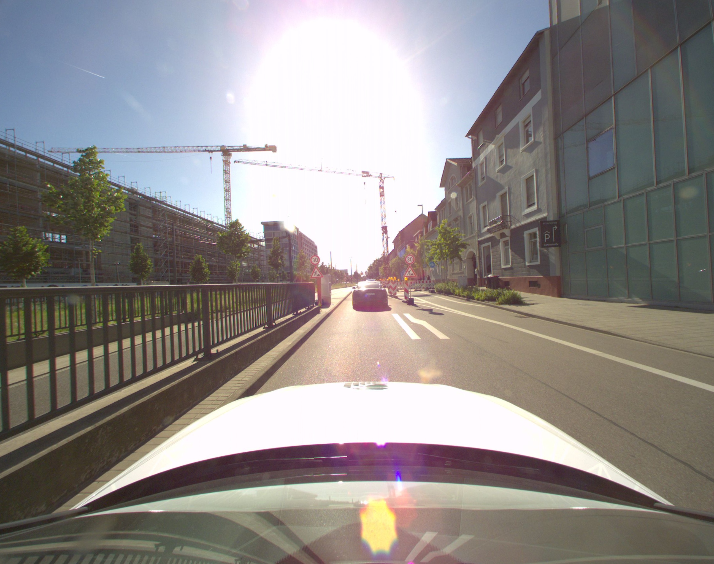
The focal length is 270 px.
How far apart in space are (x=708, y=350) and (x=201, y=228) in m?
88.3

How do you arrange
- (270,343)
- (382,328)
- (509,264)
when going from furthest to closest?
(509,264) > (382,328) > (270,343)

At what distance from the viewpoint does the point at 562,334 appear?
7.17m

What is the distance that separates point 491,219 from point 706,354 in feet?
64.5

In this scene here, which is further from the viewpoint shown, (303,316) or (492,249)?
(492,249)

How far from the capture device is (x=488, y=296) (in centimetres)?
1559

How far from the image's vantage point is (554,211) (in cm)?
1544

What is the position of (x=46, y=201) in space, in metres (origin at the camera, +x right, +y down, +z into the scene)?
(-10.09, -2.49, 8.53)

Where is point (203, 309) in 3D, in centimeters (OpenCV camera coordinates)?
(-217, 40, 368)

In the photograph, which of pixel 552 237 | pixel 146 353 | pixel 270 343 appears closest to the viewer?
pixel 146 353

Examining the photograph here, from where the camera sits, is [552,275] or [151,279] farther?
[151,279]

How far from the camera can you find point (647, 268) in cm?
1076

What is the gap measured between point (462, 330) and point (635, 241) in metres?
9.62

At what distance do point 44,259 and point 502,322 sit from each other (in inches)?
1173

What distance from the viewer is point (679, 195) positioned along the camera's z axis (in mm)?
9523

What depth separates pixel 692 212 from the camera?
9189 millimetres

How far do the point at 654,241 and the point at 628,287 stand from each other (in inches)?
83.4

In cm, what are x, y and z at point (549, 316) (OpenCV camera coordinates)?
(676, 130, 965)

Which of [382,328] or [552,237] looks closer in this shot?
[382,328]

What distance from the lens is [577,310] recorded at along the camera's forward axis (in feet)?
34.3

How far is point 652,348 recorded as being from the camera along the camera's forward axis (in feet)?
18.4

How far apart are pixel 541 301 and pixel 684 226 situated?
581cm

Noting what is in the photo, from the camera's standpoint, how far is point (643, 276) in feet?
35.8
